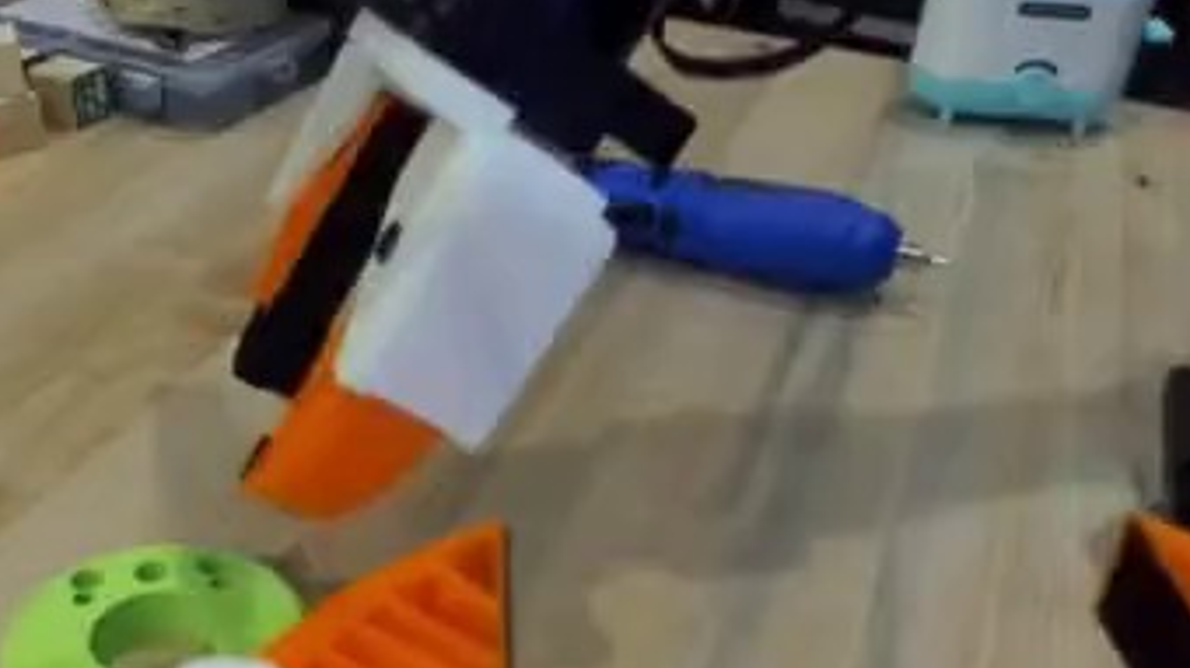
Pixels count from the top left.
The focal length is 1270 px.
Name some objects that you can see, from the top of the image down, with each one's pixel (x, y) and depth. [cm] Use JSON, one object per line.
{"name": "small wooden block", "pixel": [75, 92], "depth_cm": 69.7}
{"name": "blue electric screwdriver", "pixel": [810, 243], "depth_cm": 58.5}

